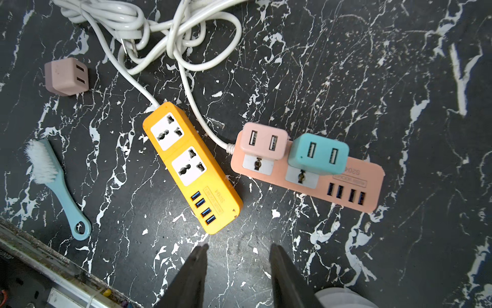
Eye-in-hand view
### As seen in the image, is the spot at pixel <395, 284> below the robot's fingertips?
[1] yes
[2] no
1

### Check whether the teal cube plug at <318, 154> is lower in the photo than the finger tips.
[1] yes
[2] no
2

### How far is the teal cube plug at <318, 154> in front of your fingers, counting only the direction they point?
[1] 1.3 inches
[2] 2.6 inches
2

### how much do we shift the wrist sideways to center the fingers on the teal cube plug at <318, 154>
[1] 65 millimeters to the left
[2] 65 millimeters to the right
2

